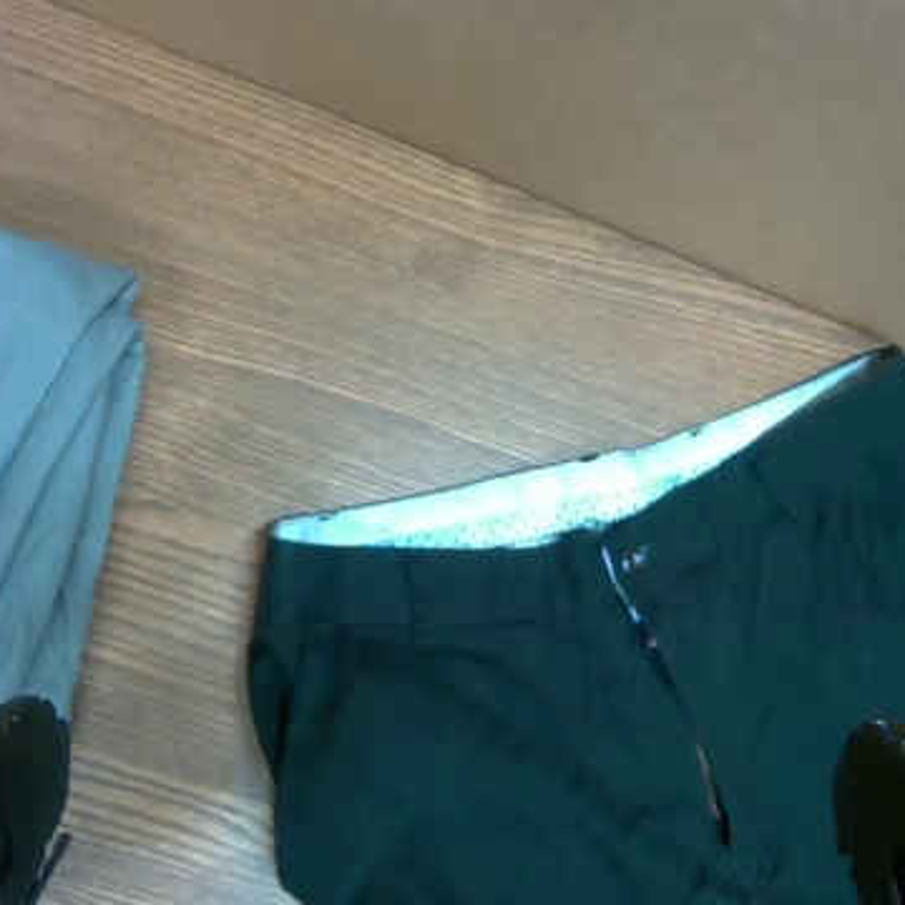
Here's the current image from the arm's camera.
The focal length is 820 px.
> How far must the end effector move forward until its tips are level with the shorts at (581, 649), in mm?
Roughly 284 mm.
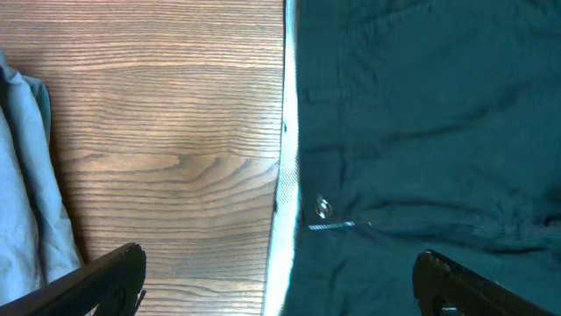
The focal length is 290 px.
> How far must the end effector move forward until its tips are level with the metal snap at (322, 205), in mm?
Roughly 166 mm.
